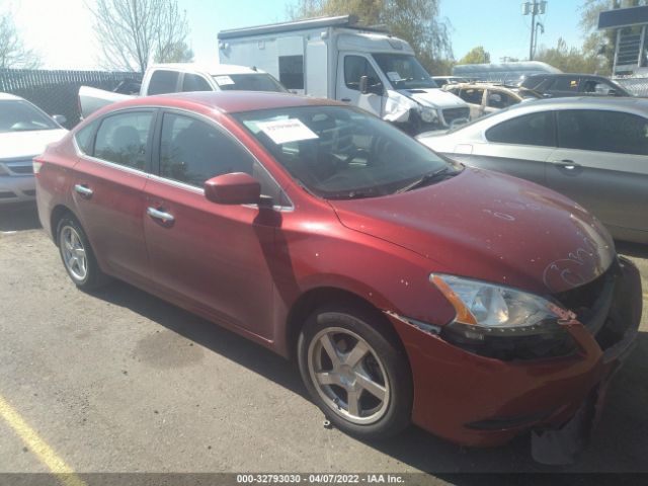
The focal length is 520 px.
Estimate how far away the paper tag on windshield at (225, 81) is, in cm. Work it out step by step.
Edge pixels: (213, 76), (234, 83)
Real size ≈ 35.5 cm
Size in pixels = √((234 − 213)² + (83 − 76)²) = 22 px
Distance = focal length × real size ÷ size in pixels = 520 × 35.5 ÷ 22 = 839.1 cm
